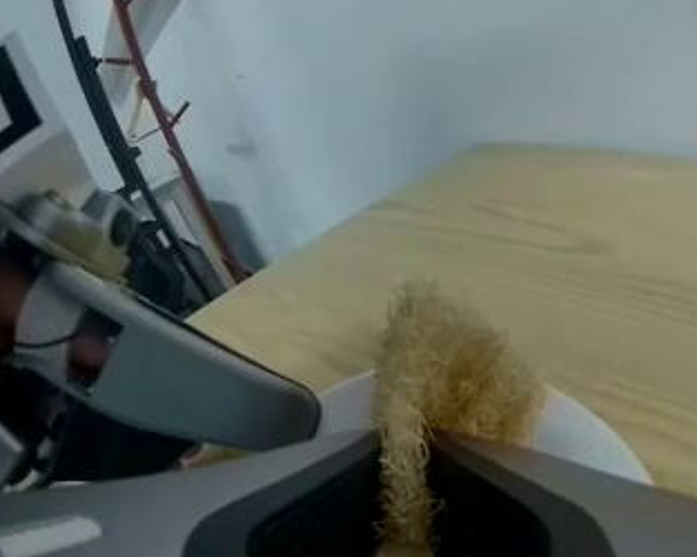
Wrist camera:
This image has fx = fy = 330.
Question: What is the distance between the camera and the surface at column 573, row 473? Roughly is fine. Reply in plain English.
Answer: Roughly 6 cm from the viewpoint.

Question: Which one is more distant from the lens: the surface at column 183, row 210 or the surface at column 279, row 471? Reply in plain English.
Answer: My answer is the surface at column 183, row 210.

Question: Is the surface at column 408, row 457 more distant from the camera than 7 cm?
Answer: Yes.

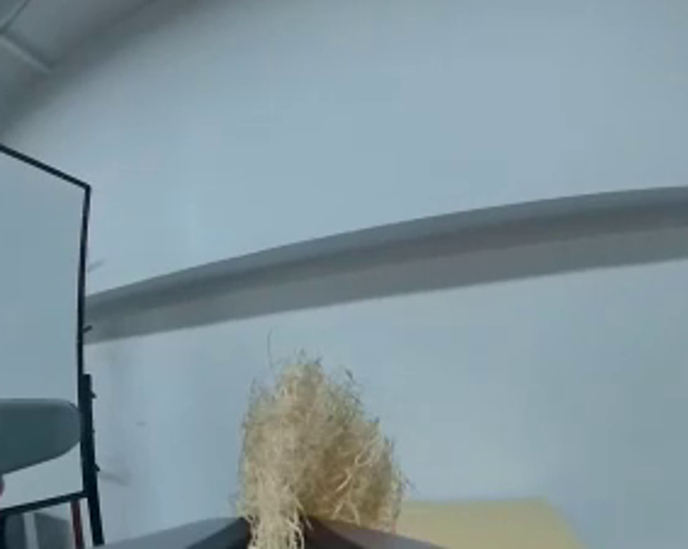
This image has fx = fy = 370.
Question: What is the distance between the camera and the surface at column 594, row 212? Roughly is fine. Reply in plain English.
Answer: Roughly 95 cm from the viewpoint.

Question: Which one is more distant from the lens: the surface at column 446, row 270 or the surface at column 42, row 261? Reply in plain English.
Answer: My answer is the surface at column 446, row 270.

Question: Is the surface at column 37, row 513 more distant from the camera than 76 cm?
Answer: Yes.

